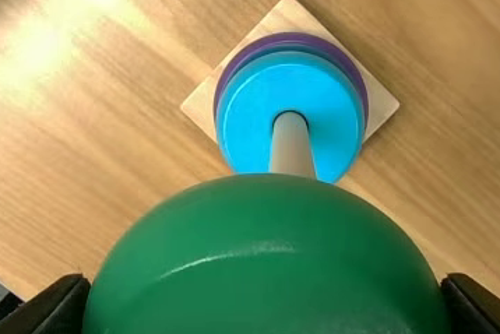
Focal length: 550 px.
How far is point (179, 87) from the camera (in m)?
0.31
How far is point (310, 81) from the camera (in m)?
0.23
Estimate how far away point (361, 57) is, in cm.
30.1
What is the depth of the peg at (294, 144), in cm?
19.7
